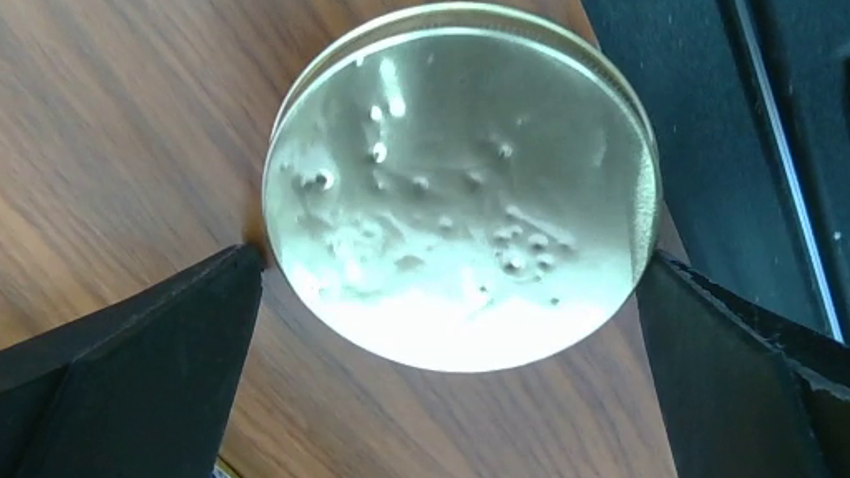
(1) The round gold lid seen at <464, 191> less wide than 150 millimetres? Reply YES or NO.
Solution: YES
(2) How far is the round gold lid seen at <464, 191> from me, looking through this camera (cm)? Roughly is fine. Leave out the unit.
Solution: 12
